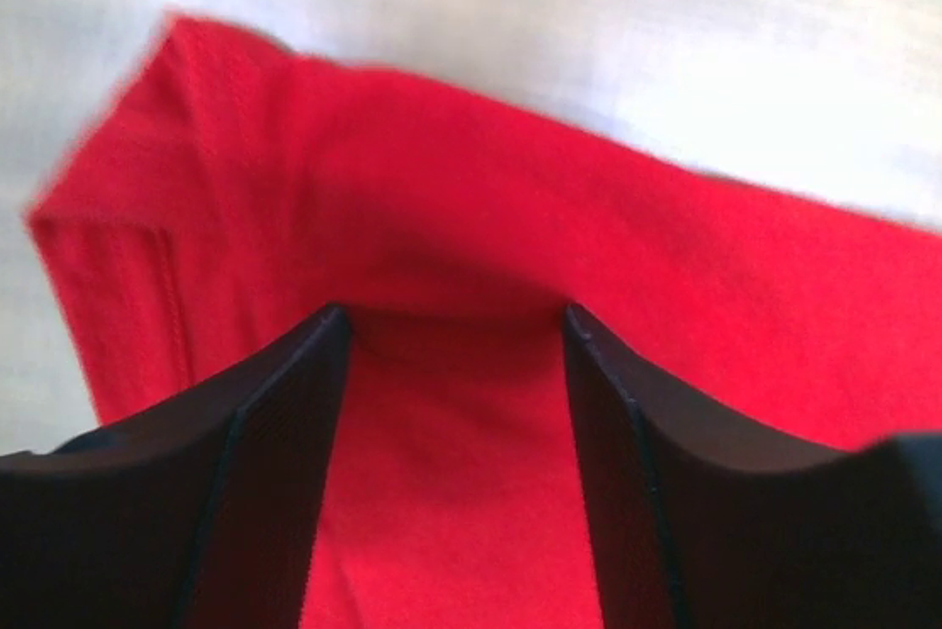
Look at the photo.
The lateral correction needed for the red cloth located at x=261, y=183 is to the left.
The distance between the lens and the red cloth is 14.0 cm.
